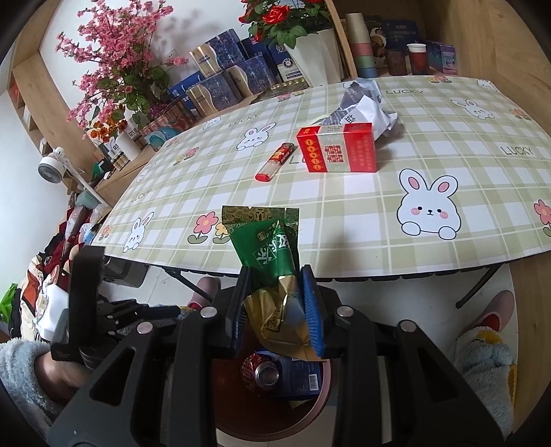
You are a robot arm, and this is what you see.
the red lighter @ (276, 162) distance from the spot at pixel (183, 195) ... 19.0 cm
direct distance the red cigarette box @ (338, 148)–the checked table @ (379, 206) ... 8.0 cm
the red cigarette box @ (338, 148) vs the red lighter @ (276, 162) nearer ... the red cigarette box
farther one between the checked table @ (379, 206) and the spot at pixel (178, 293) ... the spot at pixel (178, 293)
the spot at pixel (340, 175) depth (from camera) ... 24.8 cm
